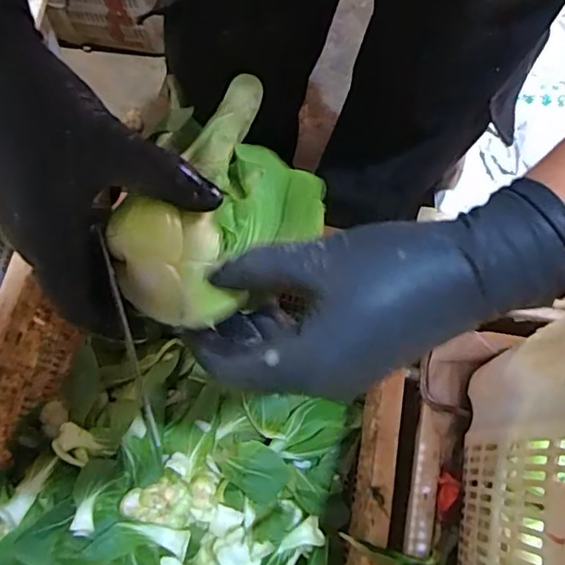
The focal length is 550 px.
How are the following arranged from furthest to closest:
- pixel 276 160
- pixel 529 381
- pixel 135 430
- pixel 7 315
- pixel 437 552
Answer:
pixel 135 430 > pixel 7 315 > pixel 437 552 > pixel 529 381 > pixel 276 160

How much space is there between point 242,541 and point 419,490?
23.6 cm

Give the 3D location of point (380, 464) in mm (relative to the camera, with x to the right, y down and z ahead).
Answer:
(108, 202, 606)

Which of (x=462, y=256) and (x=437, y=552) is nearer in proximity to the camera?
(x=462, y=256)

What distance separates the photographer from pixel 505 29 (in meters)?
0.473

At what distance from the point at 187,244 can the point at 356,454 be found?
54.5 centimetres

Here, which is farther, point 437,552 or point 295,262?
point 437,552

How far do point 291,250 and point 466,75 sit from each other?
1.286 ft

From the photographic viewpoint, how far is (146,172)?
23.3cm

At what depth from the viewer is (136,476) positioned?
70.7 cm

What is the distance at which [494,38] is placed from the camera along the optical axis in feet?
1.584

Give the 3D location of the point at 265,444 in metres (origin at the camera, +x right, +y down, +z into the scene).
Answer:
(-0.022, 0.214, 0.722)

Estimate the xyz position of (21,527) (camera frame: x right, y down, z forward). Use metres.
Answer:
(-0.315, 0.296, 0.660)

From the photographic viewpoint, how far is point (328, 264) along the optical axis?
213 millimetres

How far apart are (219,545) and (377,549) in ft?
0.689

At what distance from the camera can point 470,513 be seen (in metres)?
0.538

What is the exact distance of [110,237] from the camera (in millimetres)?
243

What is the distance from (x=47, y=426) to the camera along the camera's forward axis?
0.747m

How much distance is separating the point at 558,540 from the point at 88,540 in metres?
0.525

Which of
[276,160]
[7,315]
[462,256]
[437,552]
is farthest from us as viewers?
[7,315]

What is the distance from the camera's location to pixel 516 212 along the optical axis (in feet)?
0.668

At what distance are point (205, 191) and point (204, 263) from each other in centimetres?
3.2

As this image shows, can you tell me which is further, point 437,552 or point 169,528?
point 169,528
